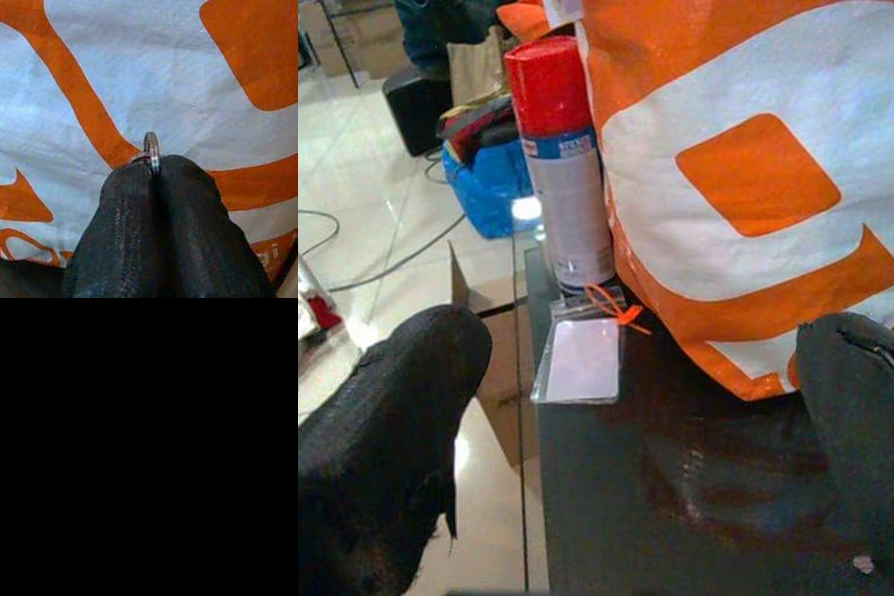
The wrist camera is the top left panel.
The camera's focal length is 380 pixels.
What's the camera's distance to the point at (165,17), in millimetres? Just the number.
161
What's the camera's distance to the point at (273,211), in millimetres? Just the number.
228
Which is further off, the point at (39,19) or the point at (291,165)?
point at (291,165)
